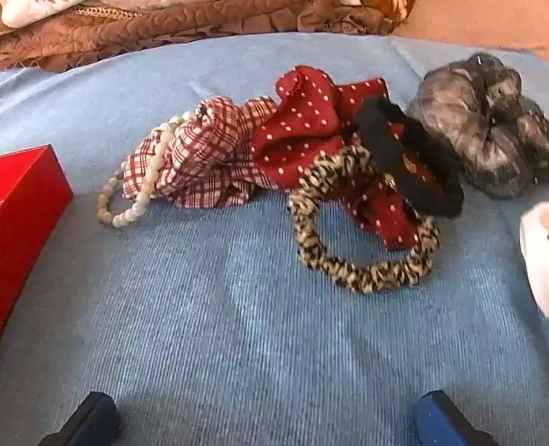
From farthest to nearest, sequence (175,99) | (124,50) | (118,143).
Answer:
(124,50) > (175,99) > (118,143)

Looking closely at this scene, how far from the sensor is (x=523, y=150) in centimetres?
14.5

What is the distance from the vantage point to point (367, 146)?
0.386ft

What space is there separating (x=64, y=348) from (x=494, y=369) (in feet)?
0.531

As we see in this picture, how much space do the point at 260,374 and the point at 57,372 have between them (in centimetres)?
7.8

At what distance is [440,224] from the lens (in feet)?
0.491

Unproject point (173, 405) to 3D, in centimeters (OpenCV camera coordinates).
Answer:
(-3.3, 5.7, 9.9)

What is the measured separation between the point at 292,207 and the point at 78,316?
0.311 feet

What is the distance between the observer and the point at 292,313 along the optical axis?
0.122 metres

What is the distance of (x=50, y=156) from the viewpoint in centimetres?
15.7

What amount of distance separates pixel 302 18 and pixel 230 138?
332 millimetres

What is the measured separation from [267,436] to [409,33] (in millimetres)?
478

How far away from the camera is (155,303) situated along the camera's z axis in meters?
0.127

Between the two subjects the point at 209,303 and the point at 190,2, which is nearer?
the point at 209,303

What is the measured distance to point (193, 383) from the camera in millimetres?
104

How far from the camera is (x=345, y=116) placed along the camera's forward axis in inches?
5.38

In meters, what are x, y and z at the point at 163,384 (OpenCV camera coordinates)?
(-0.037, 0.052, 0.104)

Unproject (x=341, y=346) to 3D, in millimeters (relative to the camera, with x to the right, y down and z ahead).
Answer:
(23, 41, 112)

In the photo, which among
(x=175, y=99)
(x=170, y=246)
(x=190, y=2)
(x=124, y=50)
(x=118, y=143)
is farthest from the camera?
(x=124, y=50)

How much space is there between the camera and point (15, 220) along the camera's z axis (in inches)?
5.21

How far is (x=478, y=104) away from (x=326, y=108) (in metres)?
0.094

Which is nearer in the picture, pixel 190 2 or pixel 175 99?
pixel 175 99

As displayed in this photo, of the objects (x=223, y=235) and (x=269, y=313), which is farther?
(x=223, y=235)
